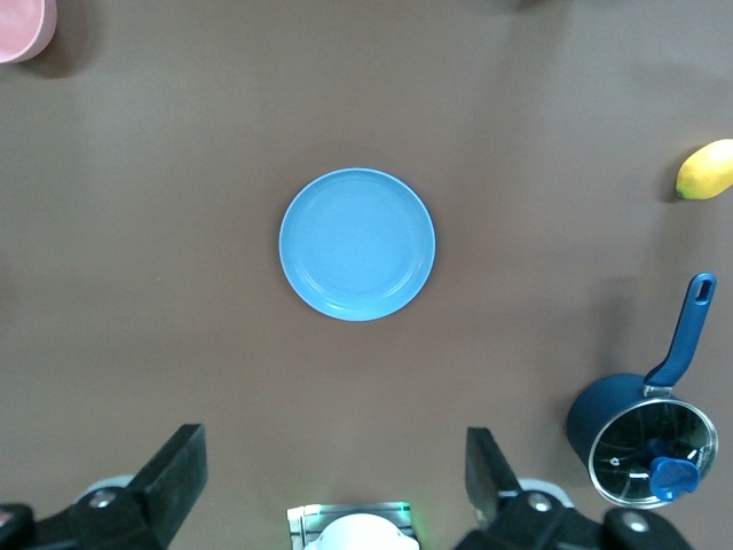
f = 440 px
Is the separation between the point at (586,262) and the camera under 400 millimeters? no
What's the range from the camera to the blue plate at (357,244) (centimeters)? The blue plate at (357,244) sits about 58.6 centimeters away.
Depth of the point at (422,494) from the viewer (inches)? 27.6 inches.
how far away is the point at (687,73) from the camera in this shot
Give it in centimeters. Depth: 54.2 centimeters.
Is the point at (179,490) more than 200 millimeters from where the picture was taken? no
